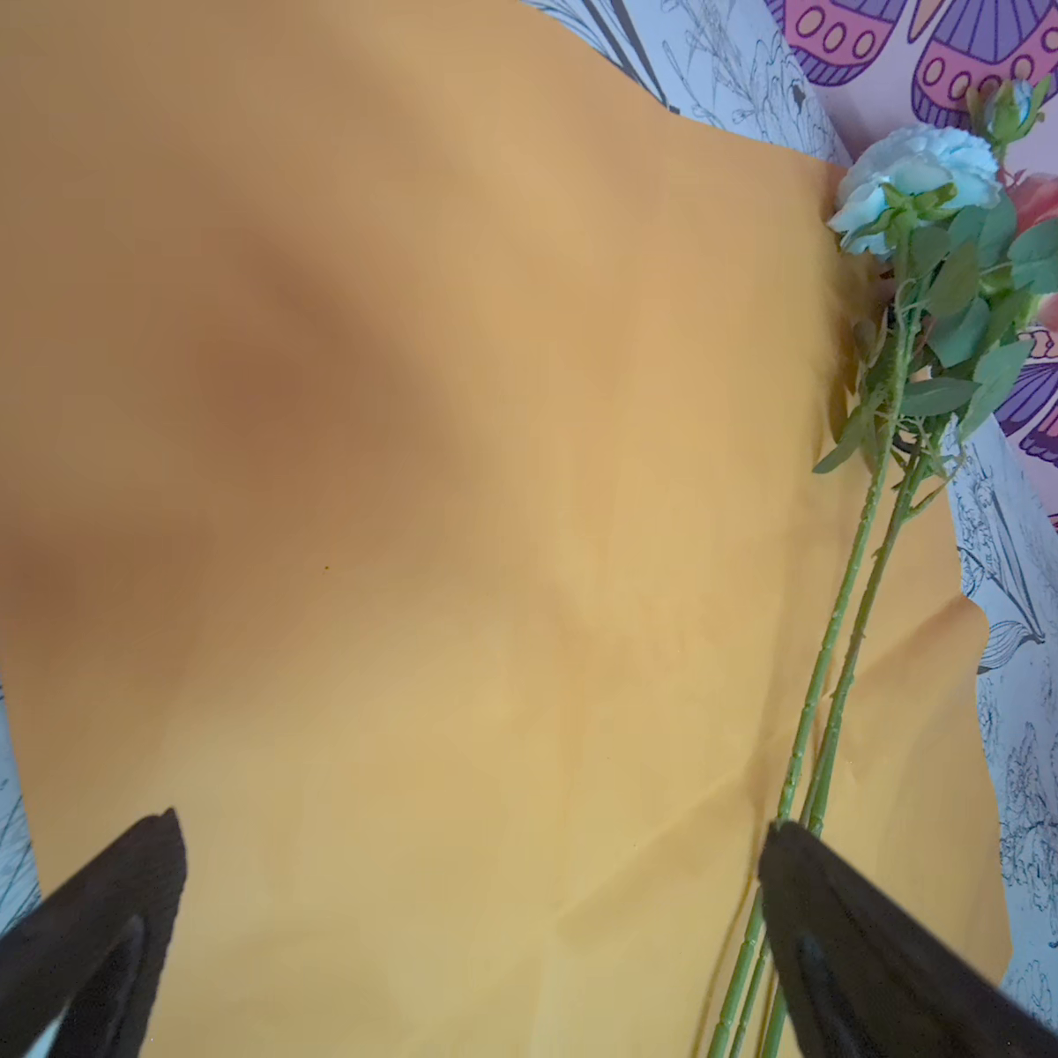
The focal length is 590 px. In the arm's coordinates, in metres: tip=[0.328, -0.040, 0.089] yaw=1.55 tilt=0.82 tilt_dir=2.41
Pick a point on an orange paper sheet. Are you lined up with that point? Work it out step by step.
Orange paper sheet: pixel (391, 328)
Spot straight below the gripper: (290, 752)
Offset right in the image: about 0.028 m
Offset up in the image: about 0.117 m
Image right, in the arm's axes = (cos(yaw), sin(yaw)) = (cos(1.55), sin(1.55)) = (0.021, 1.000)
Image up, in the arm's axes = (-sin(yaw), cos(yaw)) = (-1.000, 0.021)
Move = offset right * image right + offset up * image up = 0.028 * (0.021, 1.000) + 0.117 * (-1.000, 0.021) = (-0.116, 0.030) m
New position = tip + move = (0.328, -0.040) + (-0.116, 0.030) = (0.212, -0.010) m
Length of the move = sqrt((-0.116)^2 + 0.030^2) = 0.120 m
Lined up (within 0.02 m)? 0.120 >= 0.02, so no
